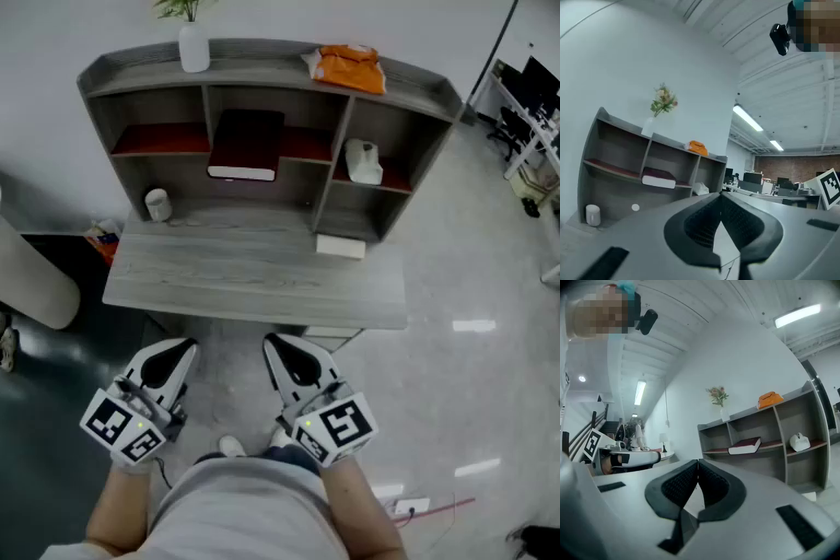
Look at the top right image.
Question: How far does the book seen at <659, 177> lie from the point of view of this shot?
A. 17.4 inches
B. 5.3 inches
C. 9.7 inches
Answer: A

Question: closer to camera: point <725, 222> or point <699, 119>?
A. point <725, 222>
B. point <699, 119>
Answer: A

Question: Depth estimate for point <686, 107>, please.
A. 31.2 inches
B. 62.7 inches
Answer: A

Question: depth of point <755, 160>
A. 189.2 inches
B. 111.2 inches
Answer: A

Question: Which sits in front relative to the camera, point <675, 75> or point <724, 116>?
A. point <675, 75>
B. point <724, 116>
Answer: A

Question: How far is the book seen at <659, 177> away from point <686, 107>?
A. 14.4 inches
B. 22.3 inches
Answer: B

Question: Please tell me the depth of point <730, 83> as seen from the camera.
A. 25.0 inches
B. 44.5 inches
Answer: B

